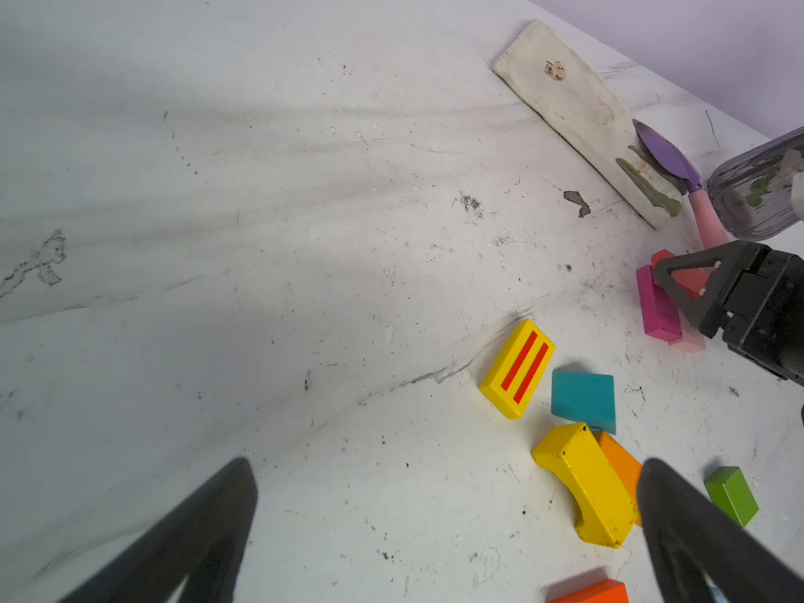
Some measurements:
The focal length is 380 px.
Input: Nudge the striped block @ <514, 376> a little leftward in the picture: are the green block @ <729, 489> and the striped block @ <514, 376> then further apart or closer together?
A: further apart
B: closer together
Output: A
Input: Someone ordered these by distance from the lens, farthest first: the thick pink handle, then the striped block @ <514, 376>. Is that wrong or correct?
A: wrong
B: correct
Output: B
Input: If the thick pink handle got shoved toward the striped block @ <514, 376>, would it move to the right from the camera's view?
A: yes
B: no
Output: B
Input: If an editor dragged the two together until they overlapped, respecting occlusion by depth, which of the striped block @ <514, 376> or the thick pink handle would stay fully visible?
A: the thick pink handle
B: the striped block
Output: B
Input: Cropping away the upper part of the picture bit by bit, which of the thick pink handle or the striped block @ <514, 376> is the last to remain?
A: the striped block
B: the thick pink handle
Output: A
